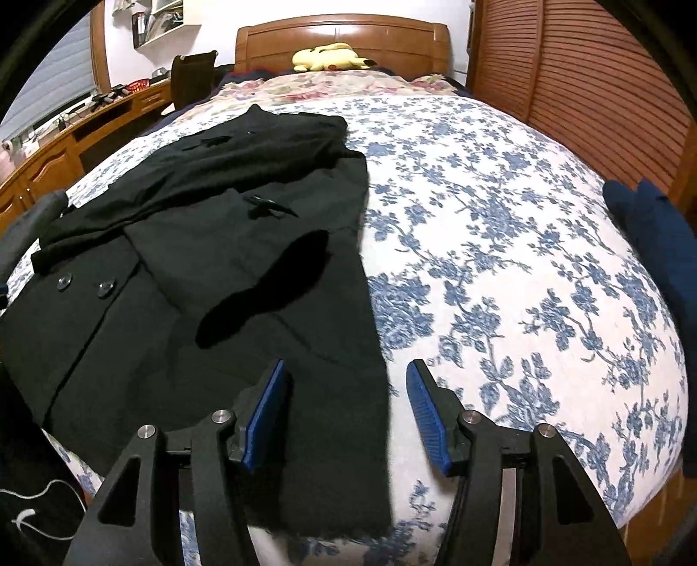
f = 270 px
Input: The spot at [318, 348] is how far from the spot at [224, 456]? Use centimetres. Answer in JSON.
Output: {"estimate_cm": 8.5}
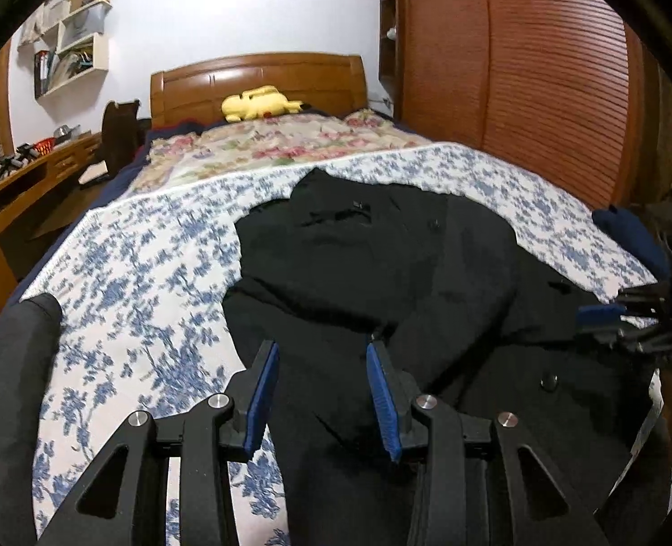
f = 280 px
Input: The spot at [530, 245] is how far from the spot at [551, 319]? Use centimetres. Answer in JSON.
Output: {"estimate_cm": 22.7}
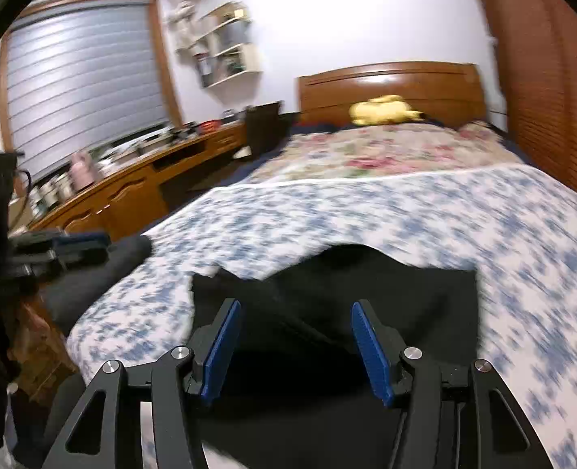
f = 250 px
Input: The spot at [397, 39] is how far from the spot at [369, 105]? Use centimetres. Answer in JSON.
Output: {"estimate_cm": 60.4}
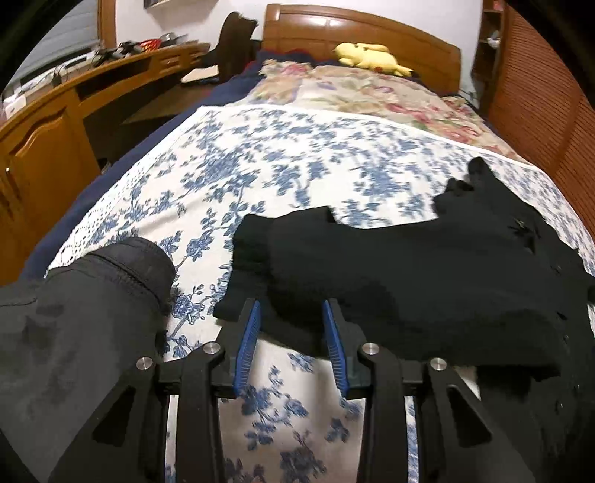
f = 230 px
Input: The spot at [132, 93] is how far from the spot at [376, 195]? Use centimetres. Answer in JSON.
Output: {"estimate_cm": 109.6}
